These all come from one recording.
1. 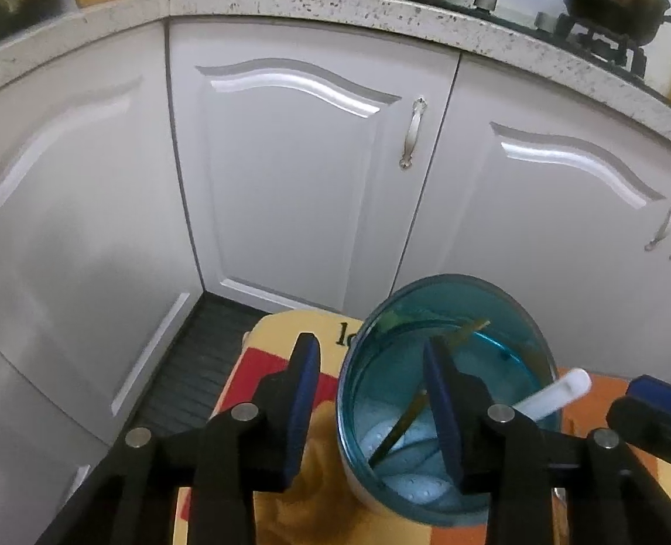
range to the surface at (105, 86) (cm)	37.9
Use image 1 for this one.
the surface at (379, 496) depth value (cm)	13.3
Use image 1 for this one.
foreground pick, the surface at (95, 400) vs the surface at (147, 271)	surface at (95, 400)
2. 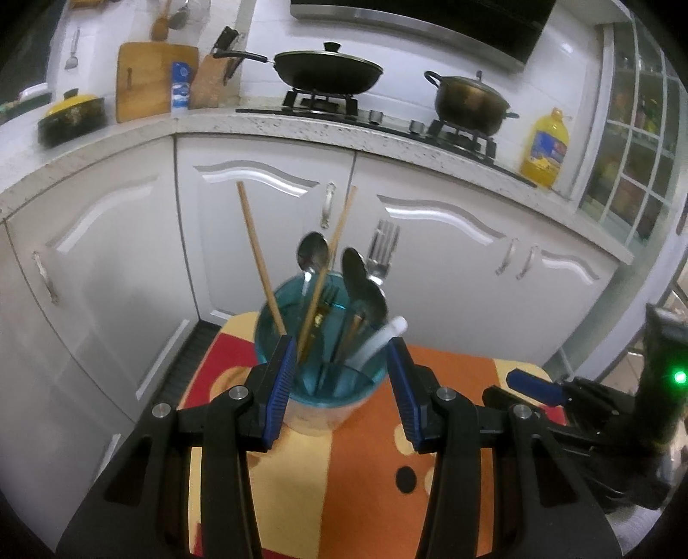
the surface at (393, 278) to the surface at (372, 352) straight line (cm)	43.9
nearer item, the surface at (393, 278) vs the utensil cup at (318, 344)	utensil cup at (318, 344)
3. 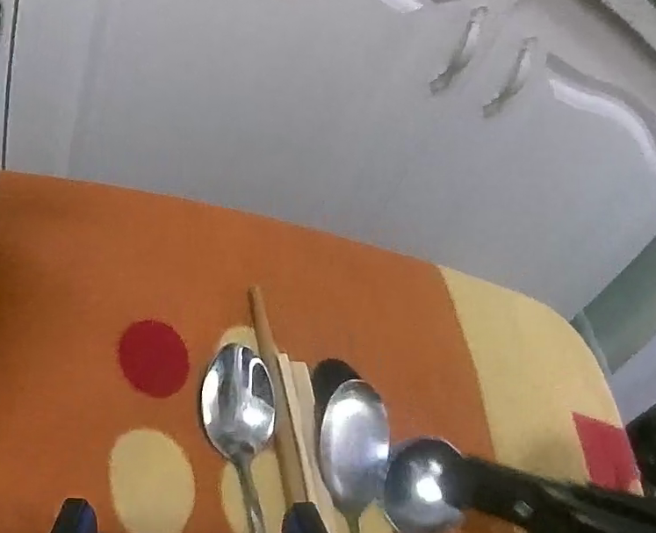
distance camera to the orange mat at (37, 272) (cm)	20.1
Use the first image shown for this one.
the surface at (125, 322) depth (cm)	60.4
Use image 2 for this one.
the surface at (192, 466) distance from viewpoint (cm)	19.8
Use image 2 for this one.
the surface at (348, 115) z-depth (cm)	67.2
